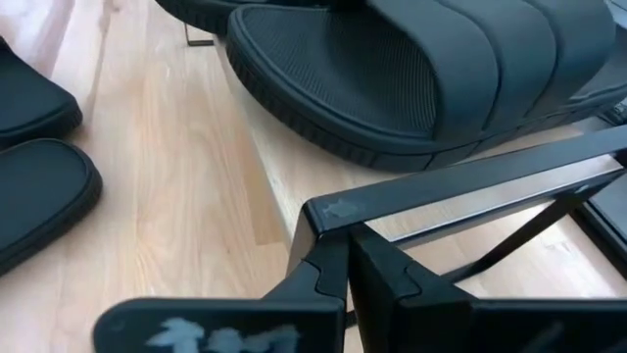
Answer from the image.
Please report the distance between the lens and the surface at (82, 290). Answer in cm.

22.9 cm

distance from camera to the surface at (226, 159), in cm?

32.5 cm

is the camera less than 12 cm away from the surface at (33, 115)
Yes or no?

No

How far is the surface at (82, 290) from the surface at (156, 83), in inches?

9.8 in

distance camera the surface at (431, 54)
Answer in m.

0.112 m

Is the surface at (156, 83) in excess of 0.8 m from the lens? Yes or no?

No

